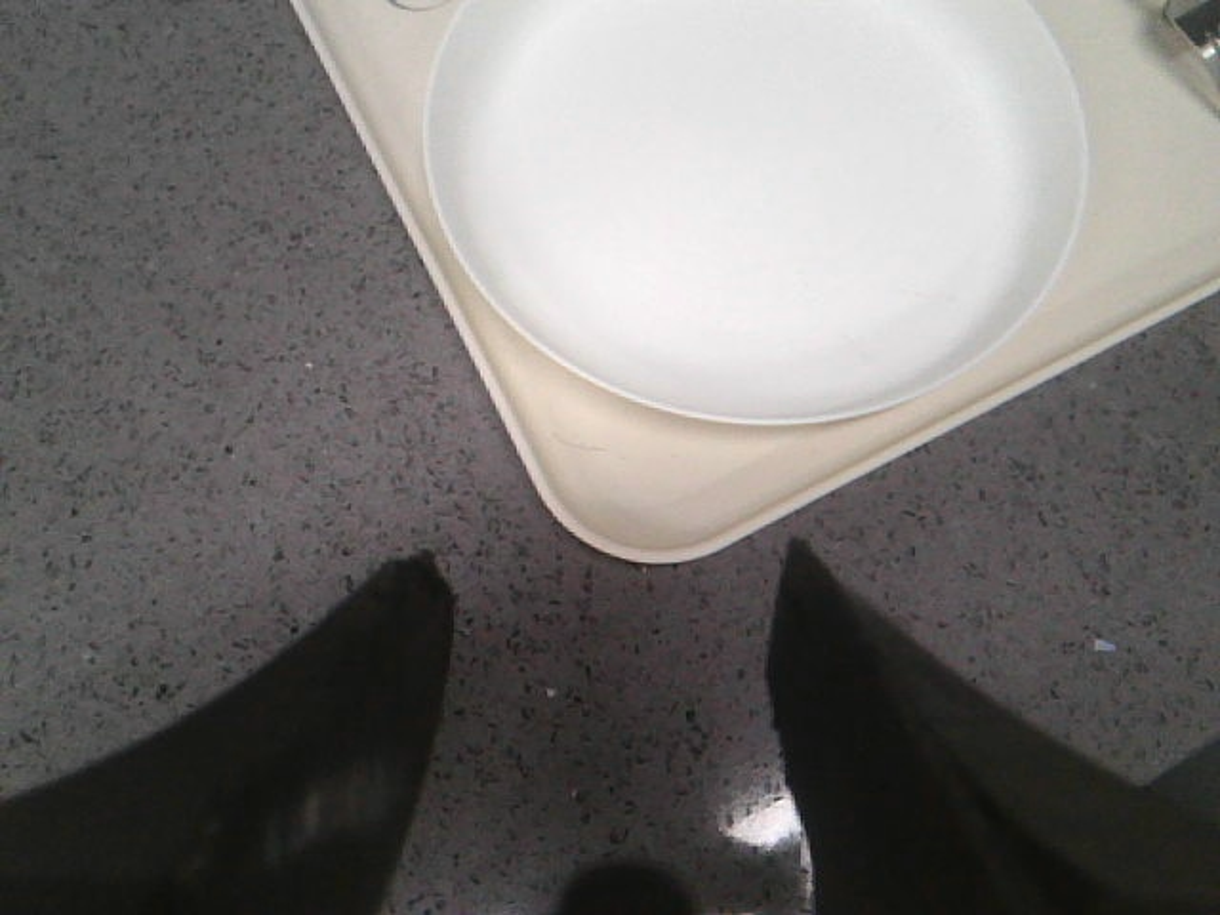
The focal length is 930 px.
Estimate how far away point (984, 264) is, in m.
0.266
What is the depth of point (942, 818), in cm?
7.7
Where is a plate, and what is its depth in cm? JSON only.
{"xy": [759, 210], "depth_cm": 27.5}
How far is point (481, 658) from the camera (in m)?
0.231
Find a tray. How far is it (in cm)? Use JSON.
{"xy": [650, 485], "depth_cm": 24.6}
